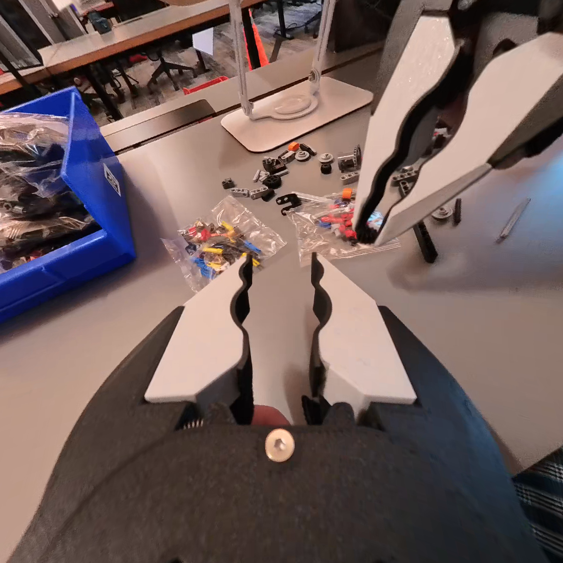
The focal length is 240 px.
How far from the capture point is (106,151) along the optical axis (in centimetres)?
35.4

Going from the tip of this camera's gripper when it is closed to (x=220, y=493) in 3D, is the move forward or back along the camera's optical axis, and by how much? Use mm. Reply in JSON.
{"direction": "back", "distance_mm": 109}

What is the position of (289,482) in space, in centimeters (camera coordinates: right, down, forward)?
(0.1, 3.7, 4.4)

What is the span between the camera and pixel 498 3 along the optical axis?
97 millimetres

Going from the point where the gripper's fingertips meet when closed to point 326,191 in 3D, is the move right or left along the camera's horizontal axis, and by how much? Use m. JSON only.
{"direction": "right", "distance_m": 0.053}

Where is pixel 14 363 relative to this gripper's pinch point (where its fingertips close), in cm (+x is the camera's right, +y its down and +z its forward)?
(-24.6, 9.1, 6.6)

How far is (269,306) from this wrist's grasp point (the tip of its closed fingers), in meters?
0.066

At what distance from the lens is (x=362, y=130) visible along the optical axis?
0.334 metres

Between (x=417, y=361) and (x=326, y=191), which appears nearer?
(x=417, y=361)

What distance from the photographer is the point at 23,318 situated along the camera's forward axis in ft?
0.810

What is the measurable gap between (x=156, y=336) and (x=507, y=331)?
215mm

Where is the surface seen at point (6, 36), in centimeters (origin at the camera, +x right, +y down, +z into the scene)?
(-107.1, -95.4, 92.1)

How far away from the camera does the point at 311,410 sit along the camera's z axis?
15.6 cm

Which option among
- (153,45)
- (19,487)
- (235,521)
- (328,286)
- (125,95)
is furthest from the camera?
(125,95)

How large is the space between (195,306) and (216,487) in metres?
0.061

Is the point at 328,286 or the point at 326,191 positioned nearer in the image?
the point at 328,286

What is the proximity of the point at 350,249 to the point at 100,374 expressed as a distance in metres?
0.242

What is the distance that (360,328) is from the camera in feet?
0.270

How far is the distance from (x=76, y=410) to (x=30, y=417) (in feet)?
0.128

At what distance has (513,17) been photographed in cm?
9.8

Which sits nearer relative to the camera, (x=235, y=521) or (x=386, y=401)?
(x=235, y=521)

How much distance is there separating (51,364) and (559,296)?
0.411 m

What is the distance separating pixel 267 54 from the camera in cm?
314.6

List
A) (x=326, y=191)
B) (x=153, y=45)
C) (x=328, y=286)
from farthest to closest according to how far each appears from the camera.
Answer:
(x=153, y=45), (x=326, y=191), (x=328, y=286)

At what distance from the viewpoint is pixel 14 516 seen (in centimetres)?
15.3

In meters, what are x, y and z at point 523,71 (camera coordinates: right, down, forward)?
(0.093, -0.081, 0.091)

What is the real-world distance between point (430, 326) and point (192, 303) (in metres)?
0.167
